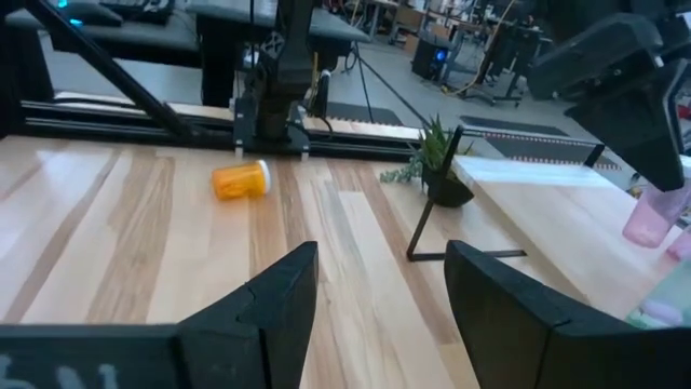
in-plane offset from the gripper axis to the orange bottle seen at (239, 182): 16 cm to the left, 9 cm down
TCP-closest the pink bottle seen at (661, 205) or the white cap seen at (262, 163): the pink bottle
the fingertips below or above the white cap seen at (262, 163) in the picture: below
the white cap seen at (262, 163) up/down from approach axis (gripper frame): 7 cm down
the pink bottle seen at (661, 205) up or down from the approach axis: down
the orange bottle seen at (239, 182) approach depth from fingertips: 35 cm
